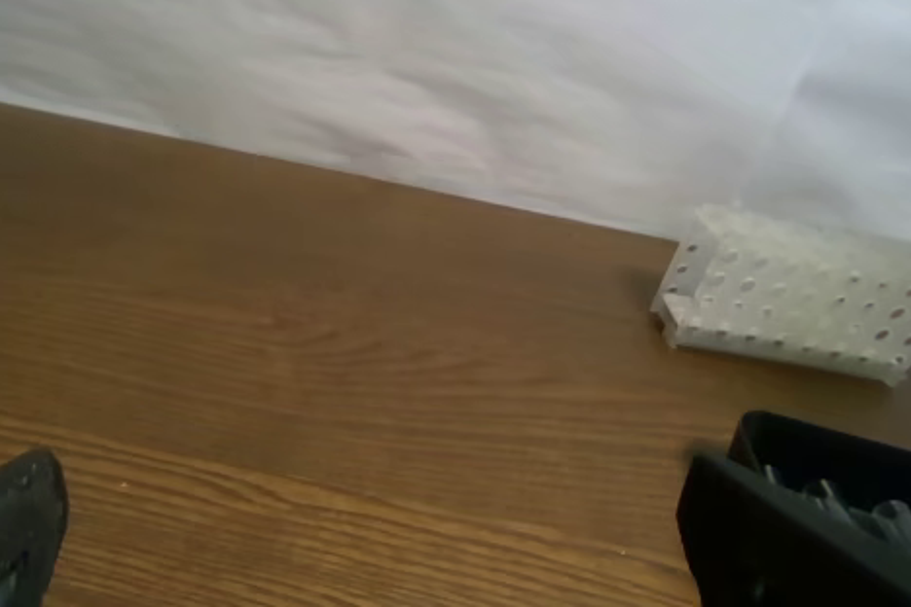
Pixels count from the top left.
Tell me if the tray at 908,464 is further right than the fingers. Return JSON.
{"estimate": true}

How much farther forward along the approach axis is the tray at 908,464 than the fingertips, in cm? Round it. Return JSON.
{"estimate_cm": 19}

